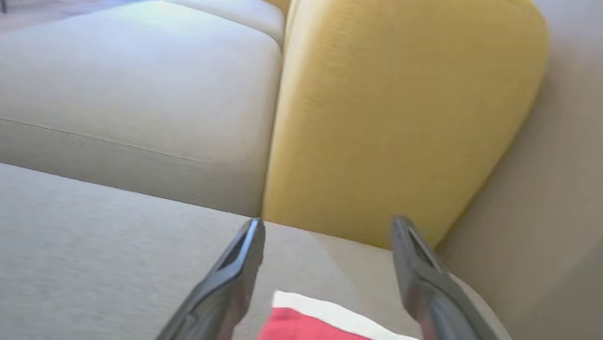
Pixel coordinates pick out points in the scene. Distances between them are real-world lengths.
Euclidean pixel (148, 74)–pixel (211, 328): 25.0 inches
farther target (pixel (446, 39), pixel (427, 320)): pixel (446, 39)
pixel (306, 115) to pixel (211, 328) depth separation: 13.4 inches
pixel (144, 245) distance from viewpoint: 10.5 inches
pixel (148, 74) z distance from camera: 24.0 inches
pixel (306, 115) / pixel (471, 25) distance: 8.3 inches
